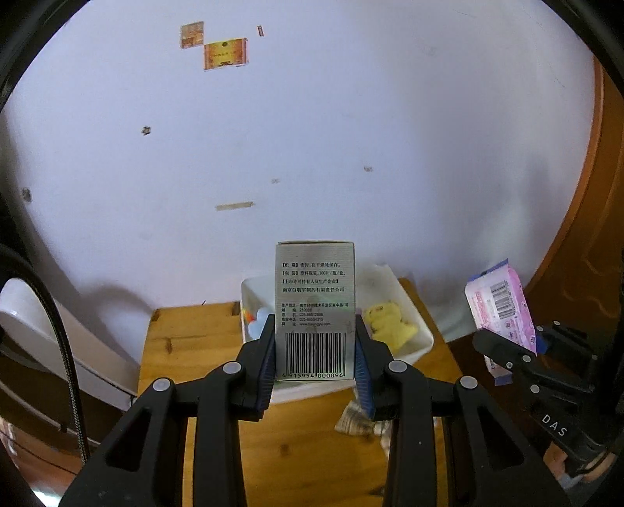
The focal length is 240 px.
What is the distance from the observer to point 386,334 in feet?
1.28

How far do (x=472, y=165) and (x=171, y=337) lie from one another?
2.473 ft

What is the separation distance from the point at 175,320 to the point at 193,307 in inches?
2.14

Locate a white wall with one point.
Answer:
(312, 135)

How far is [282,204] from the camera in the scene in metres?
0.40

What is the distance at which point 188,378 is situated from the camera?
37.1 centimetres

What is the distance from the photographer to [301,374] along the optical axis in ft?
0.30

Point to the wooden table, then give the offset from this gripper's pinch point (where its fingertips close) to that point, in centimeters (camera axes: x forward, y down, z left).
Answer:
[187, 351], offset (28.5, 15.3, 25.5)

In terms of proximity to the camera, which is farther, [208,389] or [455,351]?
[455,351]

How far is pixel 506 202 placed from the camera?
49.0 cm

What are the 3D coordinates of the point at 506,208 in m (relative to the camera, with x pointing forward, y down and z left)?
(0.506, -0.148, -0.559)

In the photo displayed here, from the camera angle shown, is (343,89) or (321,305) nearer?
(321,305)

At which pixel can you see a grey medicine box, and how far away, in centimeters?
(315, 289), 9.8 centimeters

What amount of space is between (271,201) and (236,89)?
0.20m

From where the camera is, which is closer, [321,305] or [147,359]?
[321,305]

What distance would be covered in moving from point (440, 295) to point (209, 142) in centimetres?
74.7

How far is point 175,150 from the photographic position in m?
0.29

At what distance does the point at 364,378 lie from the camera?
0.08 metres

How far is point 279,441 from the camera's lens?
30.2cm

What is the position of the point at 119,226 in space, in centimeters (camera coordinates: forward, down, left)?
(34.1, -6.3, 36.8)
